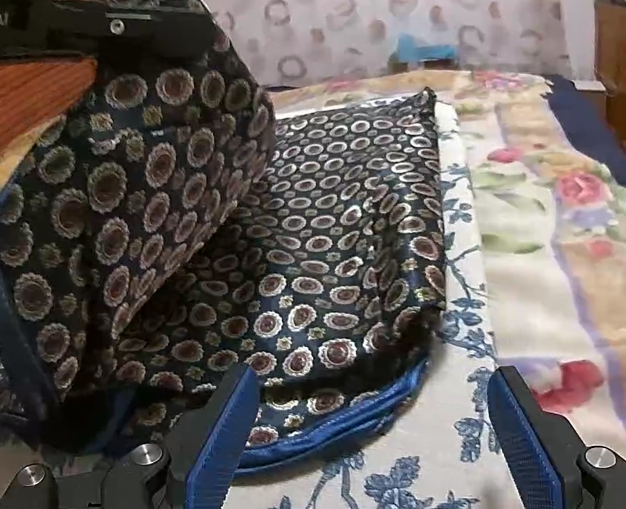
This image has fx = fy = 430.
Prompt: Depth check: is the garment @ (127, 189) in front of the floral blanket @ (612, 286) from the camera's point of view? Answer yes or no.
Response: yes

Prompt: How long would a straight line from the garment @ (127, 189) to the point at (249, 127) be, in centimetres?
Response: 7.5 cm

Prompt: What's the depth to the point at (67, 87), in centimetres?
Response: 118.1 cm

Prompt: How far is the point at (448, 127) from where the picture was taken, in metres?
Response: 0.361 m

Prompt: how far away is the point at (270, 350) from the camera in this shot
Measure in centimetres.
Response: 19.2 cm

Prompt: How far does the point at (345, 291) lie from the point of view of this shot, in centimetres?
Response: 21.1 cm

